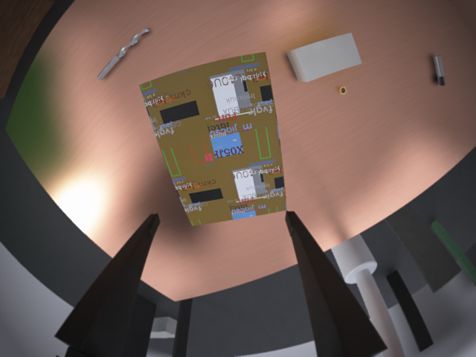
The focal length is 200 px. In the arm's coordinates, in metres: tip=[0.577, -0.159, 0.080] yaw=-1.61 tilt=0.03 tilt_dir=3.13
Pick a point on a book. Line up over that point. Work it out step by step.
Book: pixel (220, 137)
Where the gripper would land: (226, 145)
Gap right in the image ≈ -0.006 m
Gap up in the image ≈ 0.009 m
Image right, in the arm's axes = (cos(yaw), sin(yaw)) = (cos(-1.61), sin(-1.61)) = (-0.039, -0.999)
Image up, in the arm's axes = (-sin(yaw), cos(yaw)) = (0.999, -0.039)
Move = gap right · image right + gap up · image up = -0.006 · (-0.039, -0.999) + 0.009 · (0.999, -0.039) = (0.009, 0.006) m
Goal = tip + move = (0.577, -0.159) + (0.009, 0.006) = (0.586, -0.153) m
Length of the move = √(0.009² + 0.006²) = 0.011 m
Lined up before moving (within 0.02 m)? 0.011 < 0.02, so yes
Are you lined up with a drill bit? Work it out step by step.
Drill bit: pixel (120, 54)
Where the gripper would land: (226, 145)
Gap right in the image ≈ -0.123 m
Gap up in the image ≈ 0.115 m
Image right, in the arm's axes = (cos(yaw), sin(yaw)) = (cos(-1.61), sin(-1.61)) = (-0.039, -0.999)
Image up, in the arm's axes = (-sin(yaw), cos(yaw)) = (0.999, -0.039)
Move = gap right · image right + gap up · image up = -0.123 · (-0.039, -0.999) + 0.115 · (0.999, -0.039) = (0.120, 0.118) m
Goal = tip + move = (0.577, -0.159) + (0.120, 0.118) = (0.697, -0.041) m
Length of the move = √(0.120² + 0.118²) = 0.168 m
Lined up (within 0.02 m)? 0.168 ≥ 0.02, so no
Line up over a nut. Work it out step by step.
Nut: pixel (344, 90)
Where the gripper would land: (226, 145)
Gap right in the image ≈ 0.145 m
Gap up in the image ≈ 0.063 m
Image right, in the arm's axes = (cos(yaw), sin(yaw)) = (cos(-1.61), sin(-1.61)) = (-0.039, -0.999)
Image up, in the arm's axes = (-sin(yaw), cos(yaw)) = (0.999, -0.039)
Move = gap right · image right + gap up · image up = 0.145 · (-0.039, -0.999) + 0.063 · (0.999, -0.039) = (0.057, -0.147) m
Goal = tip + move = (0.577, -0.159) + (0.057, -0.147) = (0.634, -0.306) m
Length of the move = √(0.057² + (-0.147)²) = 0.158 m
Lined up before moving (within 0.02 m)? 0.158 ≥ 0.02, so no
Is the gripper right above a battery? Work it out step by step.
Battery: pixel (438, 71)
Where the gripper would land: (226, 145)
Gap right in the image ≈ 0.330 m
Gap up in the image ≈ 0.130 m
Image right, in the arm's axes = (cos(yaw), sin(yaw)) = (cos(-1.61), sin(-1.61)) = (-0.039, -0.999)
Image up, in the arm's axes = (-sin(yaw), cos(yaw)) = (0.999, -0.039)
Move = gap right · image right + gap up · image up = 0.330 · (-0.039, -0.999) + 0.130 · (0.999, -0.039) = (0.117, -0.335) m
Goal = tip + move = (0.577, -0.159) + (0.117, -0.335) = (0.694, -0.494) m
Length of the move = √(0.117² + (-0.335)²) = 0.355 m
Lined up (within 0.02 m)? 0.355 ≥ 0.02, so no
